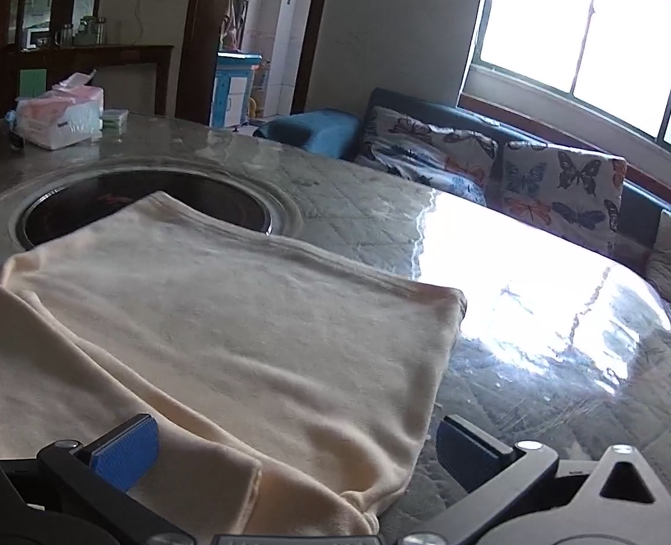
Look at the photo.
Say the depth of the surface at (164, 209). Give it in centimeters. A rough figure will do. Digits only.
35
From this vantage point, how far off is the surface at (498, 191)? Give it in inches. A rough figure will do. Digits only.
72
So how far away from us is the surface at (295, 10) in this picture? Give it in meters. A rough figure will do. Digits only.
3.96
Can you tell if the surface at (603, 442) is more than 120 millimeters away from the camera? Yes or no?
yes
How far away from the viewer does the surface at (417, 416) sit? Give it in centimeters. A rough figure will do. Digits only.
20
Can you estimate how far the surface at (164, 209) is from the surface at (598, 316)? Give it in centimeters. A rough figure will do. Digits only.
43
